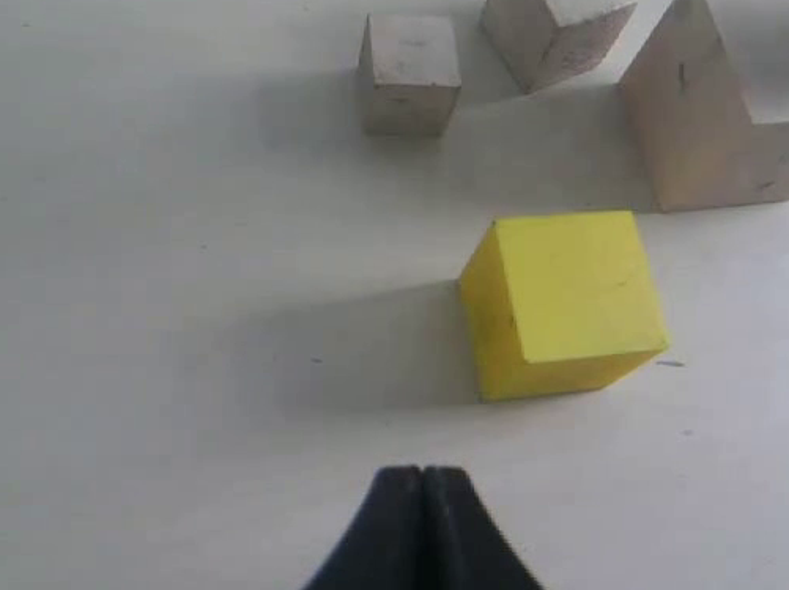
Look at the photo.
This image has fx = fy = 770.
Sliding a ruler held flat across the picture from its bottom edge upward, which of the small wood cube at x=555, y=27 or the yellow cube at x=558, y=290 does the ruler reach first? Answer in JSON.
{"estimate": "the yellow cube"}

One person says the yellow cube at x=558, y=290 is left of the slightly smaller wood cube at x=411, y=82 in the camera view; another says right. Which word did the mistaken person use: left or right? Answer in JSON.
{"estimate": "left"}

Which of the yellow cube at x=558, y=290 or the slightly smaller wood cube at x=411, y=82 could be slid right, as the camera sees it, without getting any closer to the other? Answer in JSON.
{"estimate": "the yellow cube"}

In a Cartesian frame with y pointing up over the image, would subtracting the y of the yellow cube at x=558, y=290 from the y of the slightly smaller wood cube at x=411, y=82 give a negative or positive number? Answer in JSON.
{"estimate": "positive"}

